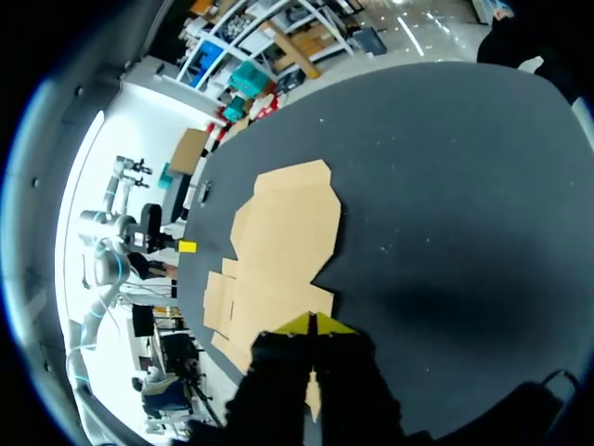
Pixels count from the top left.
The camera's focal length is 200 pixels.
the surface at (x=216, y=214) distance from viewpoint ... 506 mm
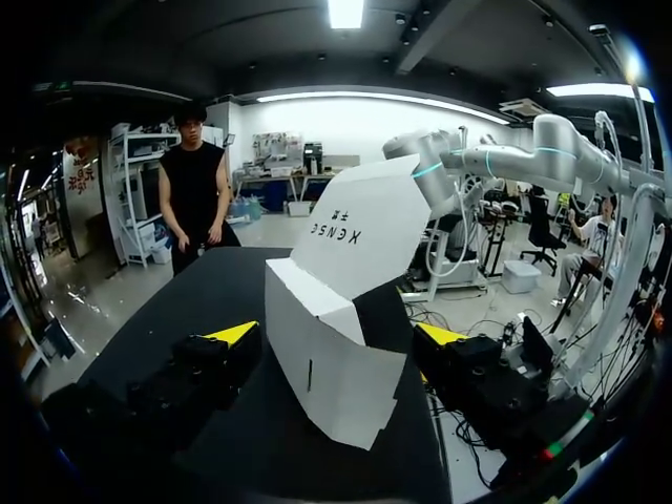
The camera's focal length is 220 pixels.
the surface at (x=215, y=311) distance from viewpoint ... 445 mm
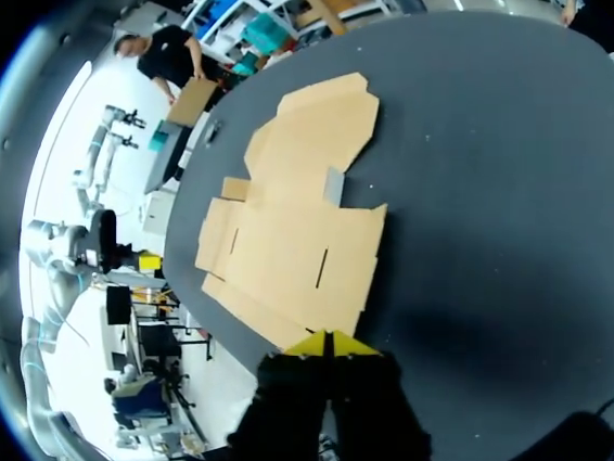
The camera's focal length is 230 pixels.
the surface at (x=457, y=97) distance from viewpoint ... 181 mm
